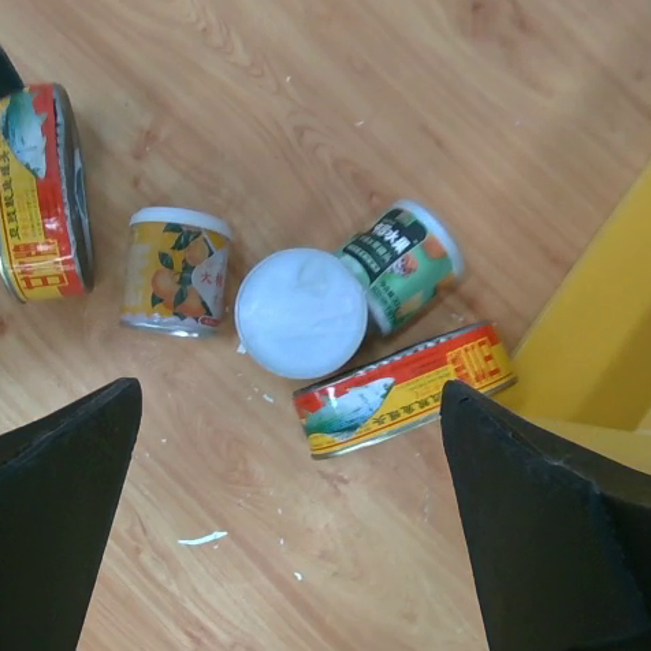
Prompt: If I drag the fish-labelled can at pixel column 40, row 229 straight toward the small yellow can at pixel column 177, row 256, which way does it move in the image, left or right? Answer in JSON.
Response: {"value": "right"}

Prompt: Which would a vertical shutter slit moving right-to-left across the frame expose first, the small yellow can at pixel column 177, row 256 or the fish-labelled can at pixel column 40, row 229? Answer in JSON.
Response: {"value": "the small yellow can"}

